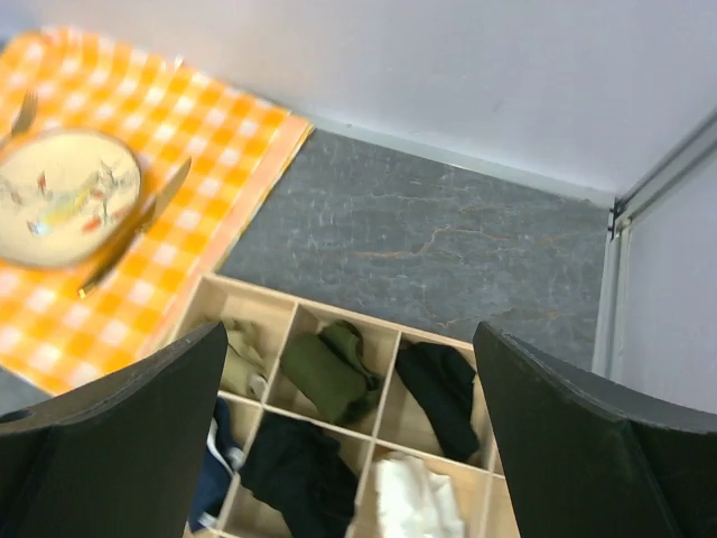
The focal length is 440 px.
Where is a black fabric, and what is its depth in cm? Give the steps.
Location: (295, 471)
Edges: (247, 456), (353, 503)
Size in the image = sqrt((353 - 247)**2 + (503 - 456)**2) = 116 px
Physical size ~ 10.2 cm
Distance = focal length * physical size / size in the image = 440 * 10.2 / 116 = 38.7 cm
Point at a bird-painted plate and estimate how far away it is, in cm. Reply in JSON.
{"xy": [71, 184], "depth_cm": 55.2}
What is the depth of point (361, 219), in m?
0.553
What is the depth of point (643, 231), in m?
0.538
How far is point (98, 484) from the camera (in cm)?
7.5
